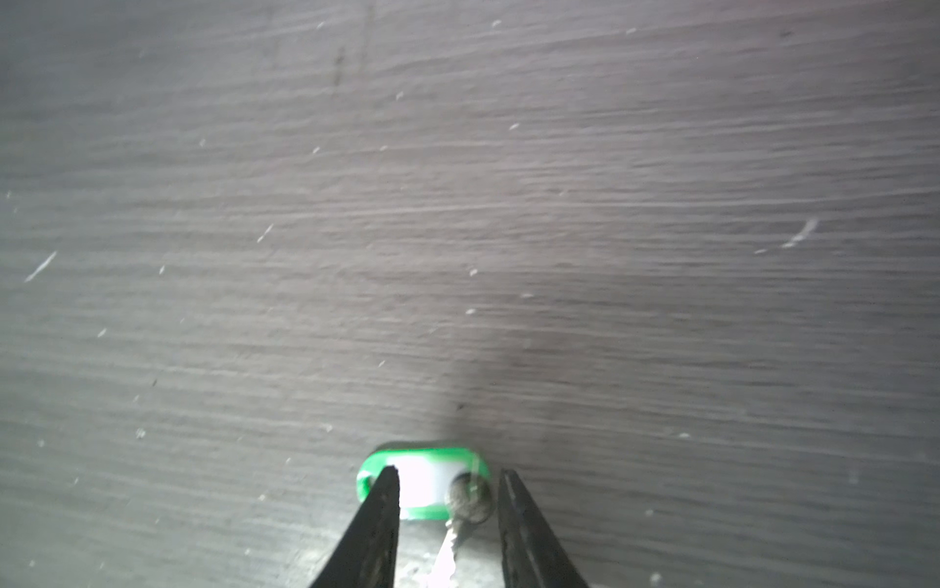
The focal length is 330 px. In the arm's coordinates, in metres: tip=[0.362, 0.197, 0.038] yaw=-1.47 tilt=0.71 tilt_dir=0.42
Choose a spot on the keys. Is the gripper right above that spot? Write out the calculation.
Keys: pixel (423, 481)
Going straight down, the gripper lands at: (461, 464)
Error right in the picture ≈ -0.015 m
Error up in the picture ≈ -0.006 m
Picture right, in the arm's axes = (cos(yaw), sin(yaw)) = (cos(-1.47), sin(-1.47)) = (0.101, -0.995)
Picture up, in the arm's axes = (-sin(yaw), cos(yaw)) = (0.995, 0.101)
Move = error right × picture right + error up × picture up = -0.015 × (0.101, -0.995) + (-0.006) × (0.995, 0.101) = (-0.007, 0.014) m
Target = tip + move = (0.362, 0.197) + (-0.007, 0.014) = (0.355, 0.211) m
Distance to move = √((-0.007)² + 0.014²) = 0.016 m
Lined up (within 0.02 m)? 0.016 < 0.02, so yes
